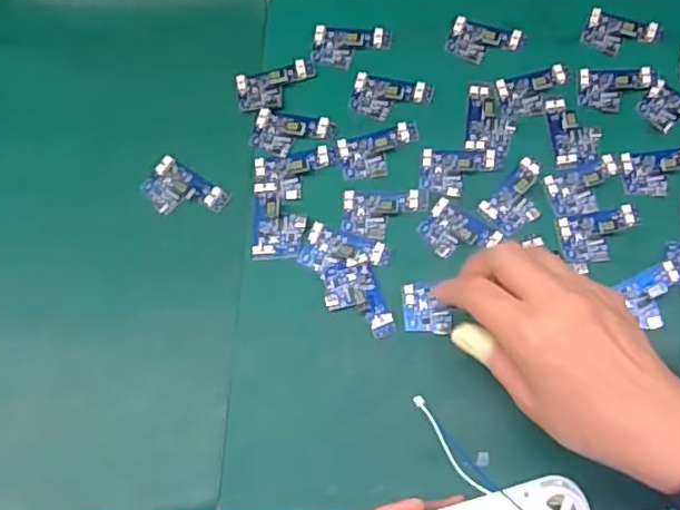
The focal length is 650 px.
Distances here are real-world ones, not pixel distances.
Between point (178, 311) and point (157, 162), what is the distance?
116 mm

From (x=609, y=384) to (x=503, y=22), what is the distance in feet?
1.041

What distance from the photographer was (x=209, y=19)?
54.1 centimetres

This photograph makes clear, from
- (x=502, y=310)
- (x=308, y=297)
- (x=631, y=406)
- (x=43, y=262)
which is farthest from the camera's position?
(x=43, y=262)

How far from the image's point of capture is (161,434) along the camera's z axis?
1.429 ft

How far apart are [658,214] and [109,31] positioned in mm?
443

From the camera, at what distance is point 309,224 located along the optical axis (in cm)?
46.3

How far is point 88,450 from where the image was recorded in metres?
0.442

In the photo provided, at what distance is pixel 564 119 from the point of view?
45.2 centimetres

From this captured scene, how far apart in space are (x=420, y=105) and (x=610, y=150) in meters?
0.144

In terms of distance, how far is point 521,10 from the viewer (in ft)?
1.593

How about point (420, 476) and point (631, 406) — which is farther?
point (420, 476)

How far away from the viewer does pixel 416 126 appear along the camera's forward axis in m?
0.472

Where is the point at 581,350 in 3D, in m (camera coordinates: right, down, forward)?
(0.114, 0.045, 0.288)

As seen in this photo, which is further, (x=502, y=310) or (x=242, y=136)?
(x=242, y=136)

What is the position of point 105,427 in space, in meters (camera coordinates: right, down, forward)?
(-0.138, 0.106, 0.444)

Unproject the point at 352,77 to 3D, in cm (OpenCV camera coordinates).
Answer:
(1.4, -13.5, 49.7)

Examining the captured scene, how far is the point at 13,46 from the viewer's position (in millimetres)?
562

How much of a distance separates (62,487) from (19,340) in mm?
103

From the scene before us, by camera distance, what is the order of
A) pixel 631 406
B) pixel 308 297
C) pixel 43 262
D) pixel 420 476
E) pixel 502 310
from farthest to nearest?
1. pixel 43 262
2. pixel 308 297
3. pixel 420 476
4. pixel 502 310
5. pixel 631 406

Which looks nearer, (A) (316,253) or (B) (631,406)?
(B) (631,406)

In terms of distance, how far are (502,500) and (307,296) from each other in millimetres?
187

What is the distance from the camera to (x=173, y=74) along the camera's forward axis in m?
0.530
